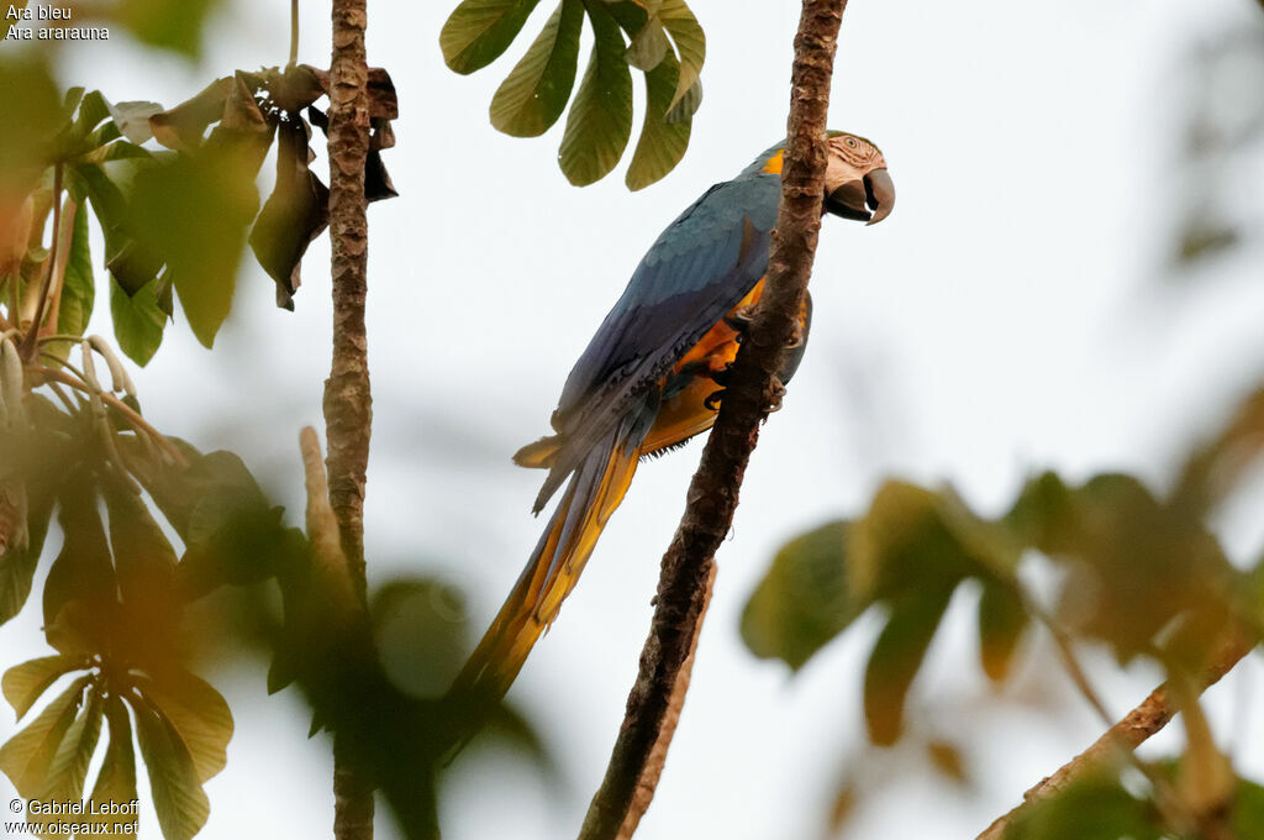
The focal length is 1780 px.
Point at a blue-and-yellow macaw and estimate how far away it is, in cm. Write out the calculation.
Position in the image: (657, 378)
Edge pixels: (449, 693), (832, 132)
Apparent size = √((832 − 449)² + (693 − 132)²) = 679 px
Actual size ≈ 77.0 cm
Depth = focal length × actual size ÷ apparent size = 1780 × 77.0 ÷ 679 = 201.9 cm
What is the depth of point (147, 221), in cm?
81.9
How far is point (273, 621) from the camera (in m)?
0.82
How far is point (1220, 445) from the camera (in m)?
0.79
